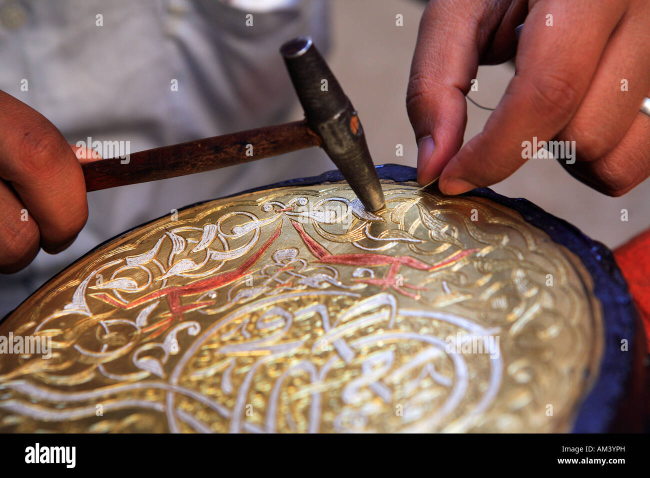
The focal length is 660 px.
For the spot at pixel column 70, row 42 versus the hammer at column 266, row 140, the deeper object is the spot at pixel column 70, row 42.
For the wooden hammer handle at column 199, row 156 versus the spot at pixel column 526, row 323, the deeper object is the wooden hammer handle at column 199, row 156.
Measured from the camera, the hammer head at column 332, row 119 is 17.0 cm away.
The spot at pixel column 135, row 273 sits 19.0 cm from the camera.
